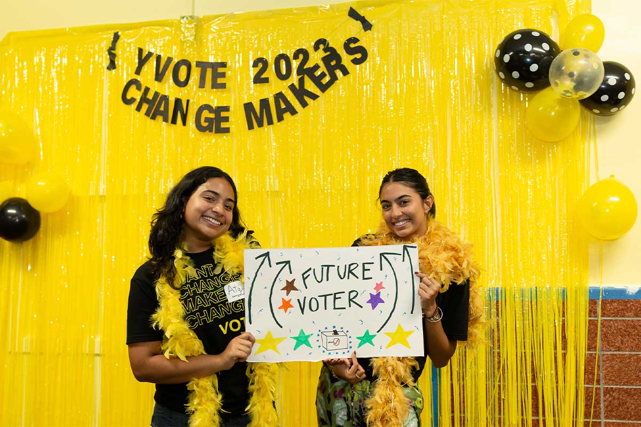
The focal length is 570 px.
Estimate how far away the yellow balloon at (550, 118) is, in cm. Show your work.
Endpoints: (550, 87), (550, 142)
Actual size ≈ 29.5 cm
Apparent size = 142 - 87 = 55 px
Depth = focal length × actual size / apparent size = 570 × 29.5 / 55 = 305.7 cm
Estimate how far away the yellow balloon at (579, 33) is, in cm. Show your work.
Endpoints: (561, 35), (604, 35)
Actual size ≈ 22.8 cm
Apparent size = 604 - 561 = 43 px
Depth = focal length × actual size / apparent size = 570 × 22.8 / 43 = 302.2 cm
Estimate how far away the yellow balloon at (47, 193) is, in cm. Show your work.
Endpoints: (25, 193), (70, 193)
Actual size ≈ 27.5 cm
Apparent size = 70 - 25 = 45 px
Depth = focal length × actual size / apparent size = 570 × 27.5 / 45 = 348.3 cm
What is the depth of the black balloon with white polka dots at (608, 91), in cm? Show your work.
Endpoints: (624, 66), (595, 115)
Actual size ≈ 30.0 cm
Apparent size = √((624 - 595)² + (115 - 66)²) = 57 px
Depth = focal length × actual size / apparent size = 570 × 30.0 / 57 = 300.0 cm
